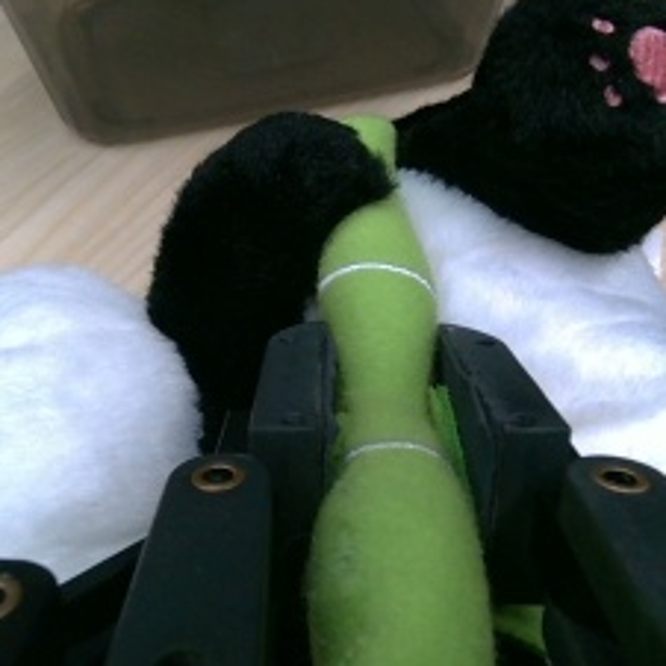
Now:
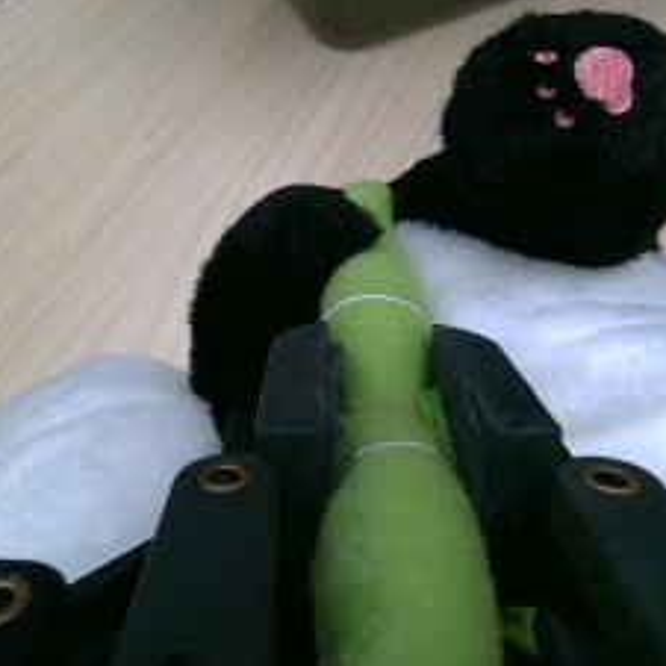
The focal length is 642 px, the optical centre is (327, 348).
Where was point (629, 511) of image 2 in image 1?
on the gripper
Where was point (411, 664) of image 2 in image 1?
moved
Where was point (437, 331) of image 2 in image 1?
moved
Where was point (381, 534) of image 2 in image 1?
moved
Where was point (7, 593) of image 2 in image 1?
on the gripper
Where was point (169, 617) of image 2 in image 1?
on the gripper
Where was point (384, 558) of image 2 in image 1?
moved
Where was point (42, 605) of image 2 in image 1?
on the gripper
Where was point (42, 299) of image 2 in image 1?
out of view
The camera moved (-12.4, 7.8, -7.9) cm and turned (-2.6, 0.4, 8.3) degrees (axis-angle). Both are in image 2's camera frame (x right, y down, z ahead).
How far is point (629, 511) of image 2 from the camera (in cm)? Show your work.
Same point in image 1: it moves with the camera, so can't triangulate
Estimated depth ≈ 6.7 cm
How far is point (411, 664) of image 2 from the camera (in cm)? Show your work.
Same point in image 1: it moved, so can't triangulate
Estimated depth ≈ 6.1 cm
